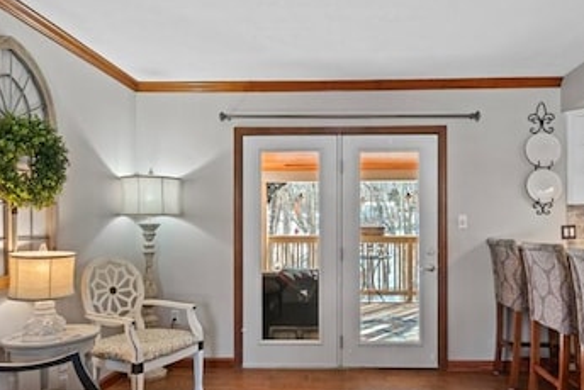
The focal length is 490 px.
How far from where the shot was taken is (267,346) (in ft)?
13.5

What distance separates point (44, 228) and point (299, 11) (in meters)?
1.95

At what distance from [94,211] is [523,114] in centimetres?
341

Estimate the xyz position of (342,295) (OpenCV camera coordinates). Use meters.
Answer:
(0.43, 0.85, 4.05)

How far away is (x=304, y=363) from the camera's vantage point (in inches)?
159

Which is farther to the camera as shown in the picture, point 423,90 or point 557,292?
point 423,90

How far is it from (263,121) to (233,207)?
30.2 inches

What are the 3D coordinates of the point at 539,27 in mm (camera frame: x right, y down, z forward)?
(1496, -1004, 2893)

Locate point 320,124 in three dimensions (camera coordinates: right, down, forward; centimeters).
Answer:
(25, -58, 413)

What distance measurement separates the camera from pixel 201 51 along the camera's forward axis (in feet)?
11.4

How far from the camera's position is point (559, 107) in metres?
3.90

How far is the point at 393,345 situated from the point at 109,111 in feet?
9.49

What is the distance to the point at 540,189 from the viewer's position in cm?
384

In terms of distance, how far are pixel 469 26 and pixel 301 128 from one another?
164 centimetres

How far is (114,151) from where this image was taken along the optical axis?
3.97 m

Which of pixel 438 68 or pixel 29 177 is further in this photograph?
pixel 438 68

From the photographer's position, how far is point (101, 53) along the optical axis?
363 centimetres

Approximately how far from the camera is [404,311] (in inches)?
156

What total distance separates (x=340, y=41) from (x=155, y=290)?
240 centimetres

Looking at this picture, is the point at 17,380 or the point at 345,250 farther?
the point at 345,250

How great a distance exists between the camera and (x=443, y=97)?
403 cm
